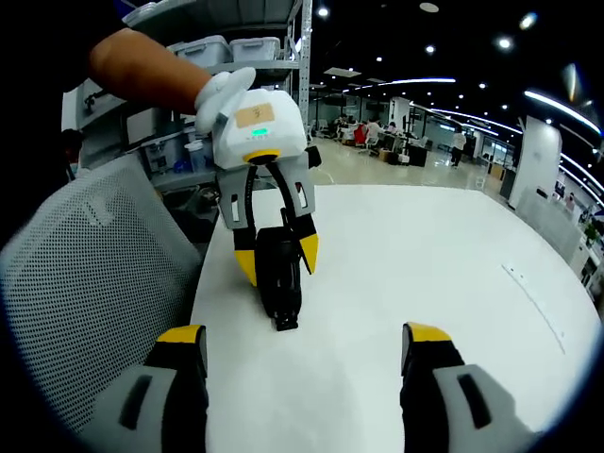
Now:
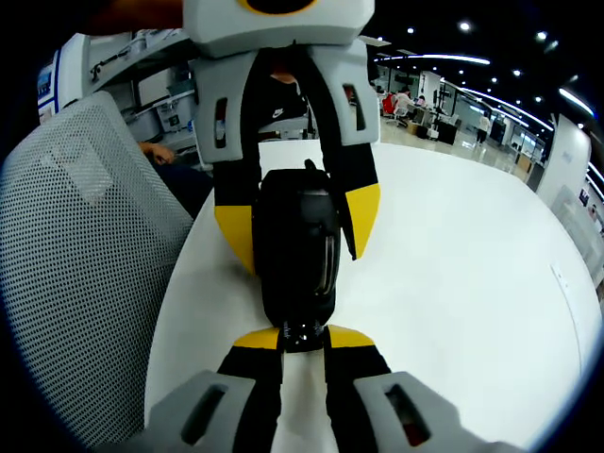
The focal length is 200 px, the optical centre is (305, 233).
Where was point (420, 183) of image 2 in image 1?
[372, 215]
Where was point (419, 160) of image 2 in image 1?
[375, 195]
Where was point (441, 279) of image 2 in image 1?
[379, 281]
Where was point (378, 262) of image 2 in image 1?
[333, 274]
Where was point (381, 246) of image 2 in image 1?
[336, 264]
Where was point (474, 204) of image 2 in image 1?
[420, 224]
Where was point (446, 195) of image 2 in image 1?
[394, 221]
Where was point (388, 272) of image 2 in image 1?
[339, 279]
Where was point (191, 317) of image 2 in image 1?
[214, 314]
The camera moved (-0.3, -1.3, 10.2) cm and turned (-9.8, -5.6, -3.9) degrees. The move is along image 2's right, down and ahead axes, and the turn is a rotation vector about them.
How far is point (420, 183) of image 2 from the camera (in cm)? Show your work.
Same point in image 1: (372, 215)
Lens distortion: too large to triangulate
Depth by eye ≈ 29.3 cm
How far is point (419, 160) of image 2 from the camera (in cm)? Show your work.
Same point in image 1: (375, 195)
Lens distortion: too large to triangulate
Depth by eye ≈ 37.9 cm
